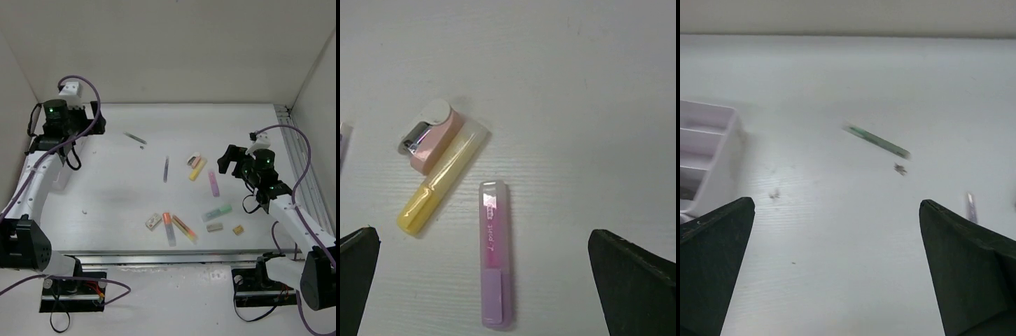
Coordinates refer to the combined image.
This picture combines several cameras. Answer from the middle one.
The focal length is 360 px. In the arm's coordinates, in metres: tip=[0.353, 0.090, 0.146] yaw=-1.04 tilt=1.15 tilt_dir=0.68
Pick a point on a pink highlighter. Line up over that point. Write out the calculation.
Pink highlighter: pixel (495, 251)
Going straight down, the gripper lands at: (541, 259)
Offset right in the image ≈ -0.034 m
Offset up in the image ≈ 0.006 m
Image right, in the arm's axes = (cos(yaw), sin(yaw)) = (cos(-1.04), sin(-1.04)) = (0.506, -0.862)
Image up, in the arm's axes = (-sin(yaw), cos(yaw)) = (0.862, 0.506)
Move = offset right * image right + offset up * image up = -0.034 * (0.506, -0.862) + 0.006 * (0.862, 0.506) = (-0.012, 0.032) m
Goal = tip + move = (0.353, 0.090) + (-0.012, 0.032) = (0.341, 0.122) m
Length of the move = sqrt((-0.012)^2 + 0.032^2) = 0.034 m
Lined up to begin with (within 0.02 m)? 0.034 >= 0.02, so no
